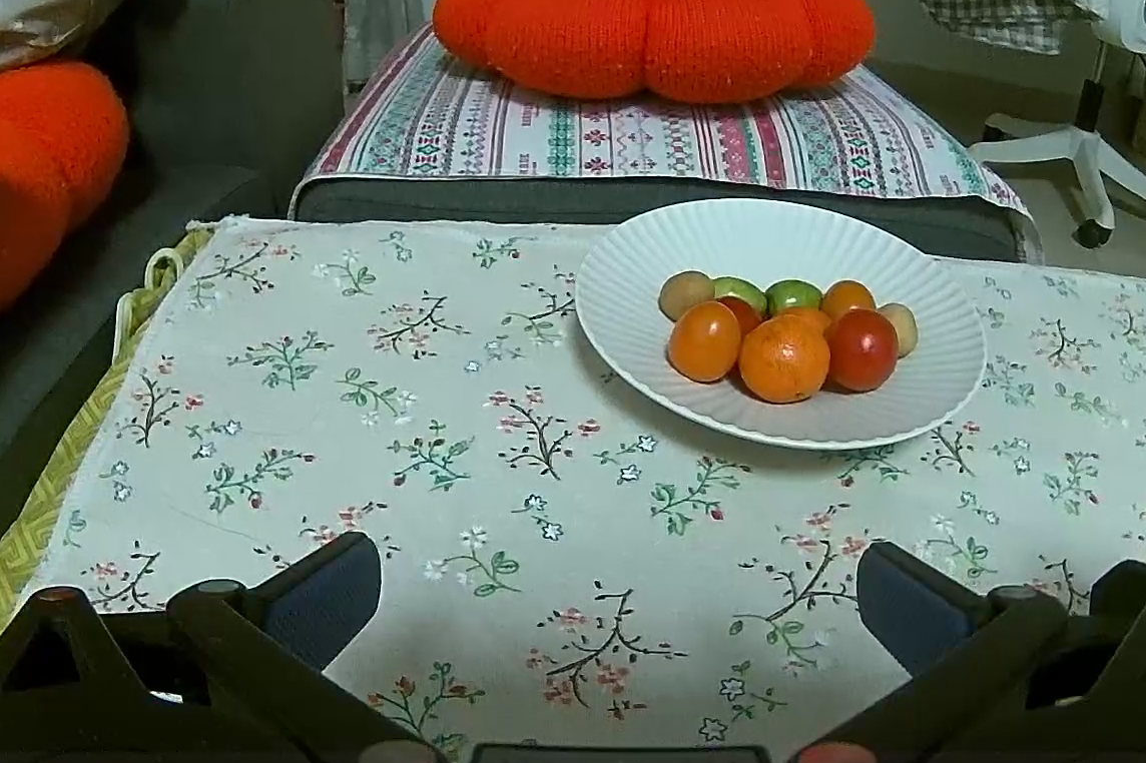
Where would you grab the fruits, its left or right side, to pull it out toward the nearest side edge of the image? right
Suppose two grippers wait at opposite side edges of the image. Which one, left or right, has the shorter reach to the white ribbed plate at pixel [863, 263]? right
